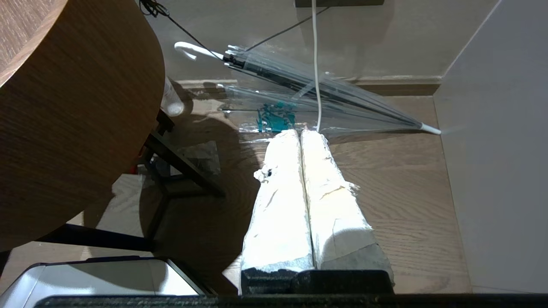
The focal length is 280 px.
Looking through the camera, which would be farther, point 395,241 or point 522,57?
point 395,241

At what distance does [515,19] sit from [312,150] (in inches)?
23.53

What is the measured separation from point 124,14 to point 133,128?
11.8cm

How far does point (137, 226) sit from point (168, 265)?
34.6cm

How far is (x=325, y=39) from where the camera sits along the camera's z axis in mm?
631

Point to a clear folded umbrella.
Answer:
[325,93]

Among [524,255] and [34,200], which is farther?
[524,255]

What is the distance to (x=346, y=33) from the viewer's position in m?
0.612

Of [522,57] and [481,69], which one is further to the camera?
[481,69]

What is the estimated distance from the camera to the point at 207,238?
0.725 meters

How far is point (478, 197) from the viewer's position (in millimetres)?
602

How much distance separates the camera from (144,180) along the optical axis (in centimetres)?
76.1

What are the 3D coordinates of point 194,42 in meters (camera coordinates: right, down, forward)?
(-0.187, -0.263, 0.640)

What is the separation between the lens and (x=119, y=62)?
27.1 centimetres

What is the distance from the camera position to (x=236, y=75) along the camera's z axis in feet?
2.300

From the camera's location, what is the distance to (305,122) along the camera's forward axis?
736 mm

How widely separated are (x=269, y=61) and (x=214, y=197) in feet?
1.248

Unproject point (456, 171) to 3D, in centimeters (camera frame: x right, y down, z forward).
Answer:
(45.5, 4.0, 68.4)
